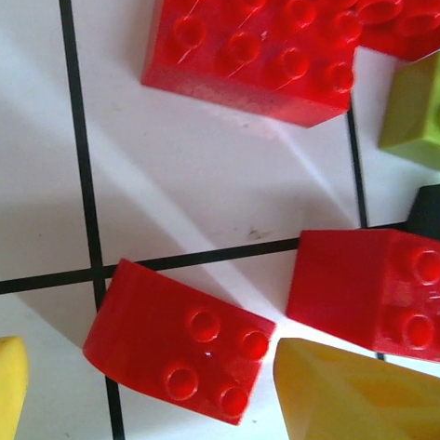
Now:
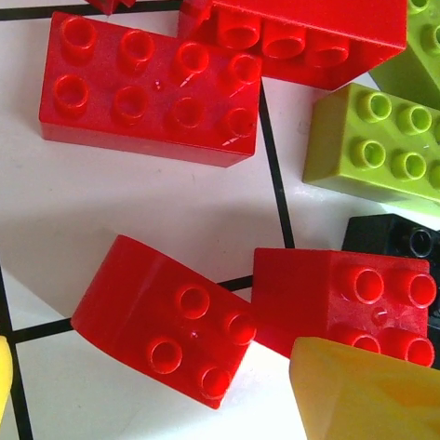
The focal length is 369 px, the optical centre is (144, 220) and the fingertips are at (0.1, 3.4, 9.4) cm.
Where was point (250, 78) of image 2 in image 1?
[353, 35]
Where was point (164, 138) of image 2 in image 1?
[265, 87]
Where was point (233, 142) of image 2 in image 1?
[331, 97]
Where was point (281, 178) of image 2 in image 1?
[358, 143]
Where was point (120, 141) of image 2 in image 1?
[219, 90]
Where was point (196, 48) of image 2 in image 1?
[305, 2]
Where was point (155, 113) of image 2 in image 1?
[260, 62]
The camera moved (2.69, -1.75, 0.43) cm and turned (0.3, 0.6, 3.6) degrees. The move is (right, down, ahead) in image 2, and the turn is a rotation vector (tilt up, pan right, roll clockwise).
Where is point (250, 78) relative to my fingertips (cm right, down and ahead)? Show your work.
Same point in image 1: (353, 35)
Lens distortion: small
With the camera's turn undone = (353, 35) rotated by (-0.3, -0.6, -3.6) degrees = (336, 26)
Disparity in x = 336 − 250 = 86 px
Pixels from centre = 336 − 144 = 192 px
Depth = (focal length × move right − pixels from centre × move ahead) / disparity = (369 × 2.69 − 192 × 0.43) / 86 = (992.61 − 82.56) / 86 = 910.05 / 86 = 10.6 cm
Right of the camera = (x − centre x) × depth / focal length = (250 − 144) × 10.6 / 369 = 3.0 cm
Down from the camera = (y − centre y) × depth / focal length = (78 − 220) × 10.6 / 369 = -4.1 cm
From the fingertips = (right, down, depth) − fingertips = (3.0, -4.1, 10.6) − (0.1, 3.4, 9.4) = (2.9, -7.5, 1.2) cm
Would closing now pinch that exact spot? no
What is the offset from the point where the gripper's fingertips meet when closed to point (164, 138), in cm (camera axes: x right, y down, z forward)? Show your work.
Same point in image 1: (265, 87)
Lens distortion: small
With the camera's turn undone = (265, 87) rotated by (-0.3, -0.6, -3.6) degrees = (252, 82)
Disparity in x = 252 − 164 = 88 px
Pixels from centre = 252 − 144 = 108 px
Depth = (focal length × move right − pixels from centre × move ahead) / disparity = (369 × 2.69 − 108 × 0.43) / 88 = (992.61 − 46.44) / 88 = 946.17 / 88 = 10.8 cm
Right of the camera = (x − centre x) × depth / focal length = (164 − 144) × 10.8 / 369 = 0.6 cm
Down from the camera = (y − centre y) × depth / focal length = (138 − 220) × 10.8 / 369 = -2.4 cm
From the fingertips = (right, down, depth) − fingertips = (0.6, -2.4, 10.8) − (0.1, 3.4, 9.4) = (0.5, -5.8, 1.4) cm
Would closing now pinch that exact spot? no
